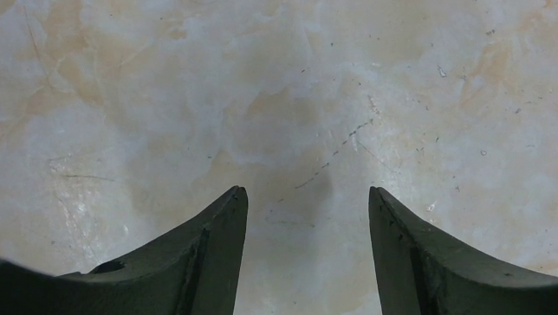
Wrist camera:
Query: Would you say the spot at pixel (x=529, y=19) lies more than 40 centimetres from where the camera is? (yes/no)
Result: No
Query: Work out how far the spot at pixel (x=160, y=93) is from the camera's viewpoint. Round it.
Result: Approx. 6 inches
